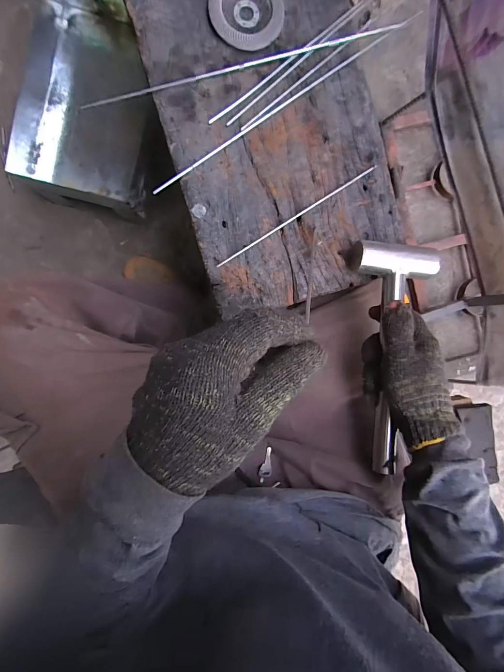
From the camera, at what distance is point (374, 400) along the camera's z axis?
36.4 centimetres

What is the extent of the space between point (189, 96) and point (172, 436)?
0.380 m

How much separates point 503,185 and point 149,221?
0.715 metres

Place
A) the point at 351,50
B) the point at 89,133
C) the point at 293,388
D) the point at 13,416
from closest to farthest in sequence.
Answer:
1. the point at 293,388
2. the point at 13,416
3. the point at 351,50
4. the point at 89,133

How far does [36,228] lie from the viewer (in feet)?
2.341

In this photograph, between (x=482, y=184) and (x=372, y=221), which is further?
(x=482, y=184)

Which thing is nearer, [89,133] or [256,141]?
[256,141]

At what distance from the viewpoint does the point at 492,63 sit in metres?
0.560

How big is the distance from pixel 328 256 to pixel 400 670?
36.0cm

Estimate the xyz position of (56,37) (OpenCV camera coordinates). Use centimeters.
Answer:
(-38.3, -58.3, 62.0)

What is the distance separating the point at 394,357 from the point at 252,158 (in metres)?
0.276

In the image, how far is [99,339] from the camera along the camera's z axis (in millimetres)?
352

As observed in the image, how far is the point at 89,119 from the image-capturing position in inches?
23.98

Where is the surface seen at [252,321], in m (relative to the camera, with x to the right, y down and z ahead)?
(0.000, -0.008, 0.175)

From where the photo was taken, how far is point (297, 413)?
0.427m

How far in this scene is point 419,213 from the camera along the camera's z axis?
0.782 metres

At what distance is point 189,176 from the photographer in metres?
0.367

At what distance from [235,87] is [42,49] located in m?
0.536

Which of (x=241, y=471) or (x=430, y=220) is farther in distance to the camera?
(x=430, y=220)

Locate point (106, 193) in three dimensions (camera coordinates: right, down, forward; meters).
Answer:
(-0.295, -0.289, 0.643)

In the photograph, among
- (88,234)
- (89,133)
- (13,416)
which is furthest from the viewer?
(88,234)

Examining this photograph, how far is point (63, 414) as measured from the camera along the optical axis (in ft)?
1.071

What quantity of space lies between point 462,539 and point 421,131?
86.7 cm
